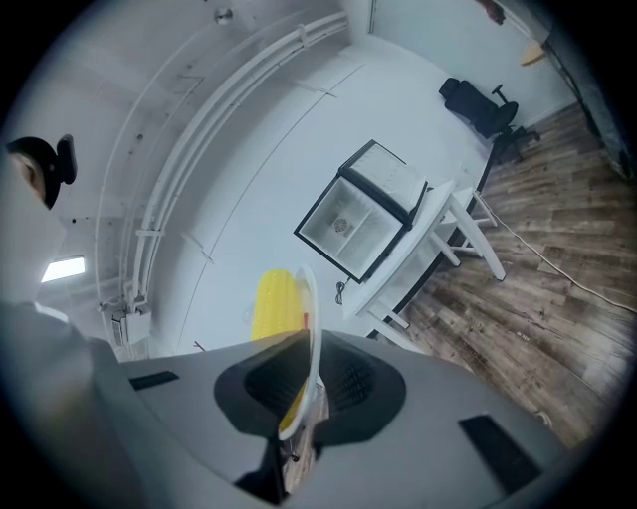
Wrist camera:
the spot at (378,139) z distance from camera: 4.2 ft
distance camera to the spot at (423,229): 2.0 ft
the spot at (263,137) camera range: 4.6 ft
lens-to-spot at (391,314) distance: 3.9 ft
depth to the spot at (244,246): 5.2 ft
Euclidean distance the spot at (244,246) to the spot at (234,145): 4.1 ft
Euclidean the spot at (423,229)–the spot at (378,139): 4.2 ft
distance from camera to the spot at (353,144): 4.3 ft
